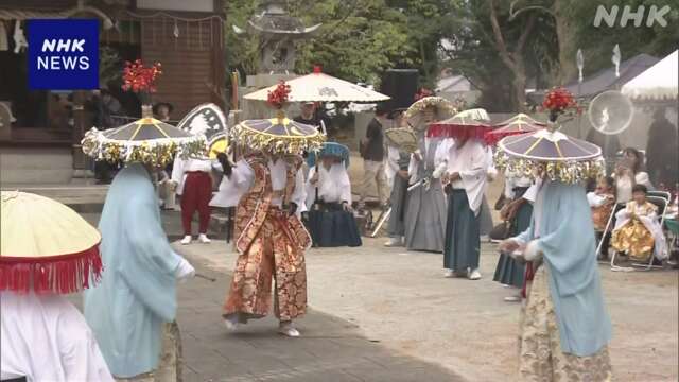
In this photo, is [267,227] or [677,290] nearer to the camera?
[677,290]

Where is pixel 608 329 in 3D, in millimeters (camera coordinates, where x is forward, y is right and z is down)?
(5902, 1476, 760)

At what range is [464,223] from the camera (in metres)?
11.0

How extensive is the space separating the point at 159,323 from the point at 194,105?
1545cm

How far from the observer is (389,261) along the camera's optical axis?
12.3 metres

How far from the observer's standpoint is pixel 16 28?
18.7 m

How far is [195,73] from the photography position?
67.4 ft

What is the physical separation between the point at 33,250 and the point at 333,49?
19615 mm

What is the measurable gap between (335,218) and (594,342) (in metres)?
7.85

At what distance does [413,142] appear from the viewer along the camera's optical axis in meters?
13.2

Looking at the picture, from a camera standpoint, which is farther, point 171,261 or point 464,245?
point 464,245

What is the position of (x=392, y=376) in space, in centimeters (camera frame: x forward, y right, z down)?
(706, 34, 122)

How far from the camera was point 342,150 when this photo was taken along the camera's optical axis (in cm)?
1361

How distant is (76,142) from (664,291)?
42.3ft

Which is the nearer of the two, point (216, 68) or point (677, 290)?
point (677, 290)

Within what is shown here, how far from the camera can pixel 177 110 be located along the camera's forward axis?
20484 millimetres

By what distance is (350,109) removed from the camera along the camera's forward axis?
1486 inches

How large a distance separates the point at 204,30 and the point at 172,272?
1527cm

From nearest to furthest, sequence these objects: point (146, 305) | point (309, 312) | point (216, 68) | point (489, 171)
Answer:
point (146, 305) < point (309, 312) < point (489, 171) < point (216, 68)

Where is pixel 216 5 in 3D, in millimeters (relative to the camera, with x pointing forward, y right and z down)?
(20203, -2302, -3478)

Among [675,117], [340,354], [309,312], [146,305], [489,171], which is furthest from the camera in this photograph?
[489,171]

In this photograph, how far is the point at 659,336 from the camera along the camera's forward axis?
8.00 meters

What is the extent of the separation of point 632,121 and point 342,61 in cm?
1771
